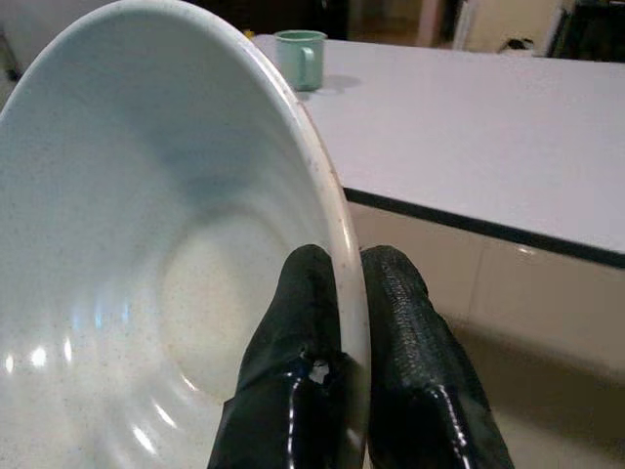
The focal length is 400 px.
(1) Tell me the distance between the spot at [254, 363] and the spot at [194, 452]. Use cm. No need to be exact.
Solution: Around 8 centimetres, point to point.
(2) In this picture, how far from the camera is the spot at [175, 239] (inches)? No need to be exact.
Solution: Roughly 6 inches from the viewpoint.
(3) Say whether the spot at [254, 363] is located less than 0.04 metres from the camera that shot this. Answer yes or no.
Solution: no
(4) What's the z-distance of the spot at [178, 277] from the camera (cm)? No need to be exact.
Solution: It's roughly 14 centimetres from the lens.
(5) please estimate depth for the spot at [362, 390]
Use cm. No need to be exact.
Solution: 6 centimetres from the camera.
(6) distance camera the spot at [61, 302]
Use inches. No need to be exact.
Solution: Close to 6 inches.
